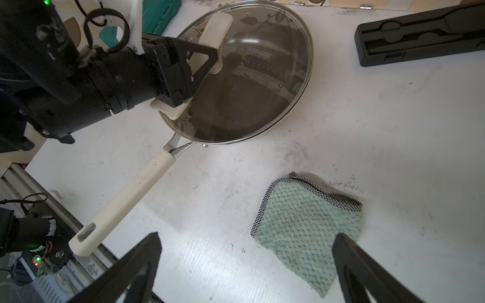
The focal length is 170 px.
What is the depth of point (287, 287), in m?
0.26
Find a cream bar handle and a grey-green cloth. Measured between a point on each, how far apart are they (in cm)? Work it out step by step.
Cream bar handle: pixel (215, 23), depth: about 27.2 cm
Grey-green cloth: pixel (307, 231), depth: about 27.5 cm
Gap in the image plane: about 34.5 cm
Depth gap = 27.5 - 27.2 = 0.3 cm
Straight-line distance = sqrt(gap in the image plane^2 + depth gap^2) = sqrt(34.5^2 + 0.3^2) = 34.5 cm
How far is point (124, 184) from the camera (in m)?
0.40
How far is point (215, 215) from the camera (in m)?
0.33
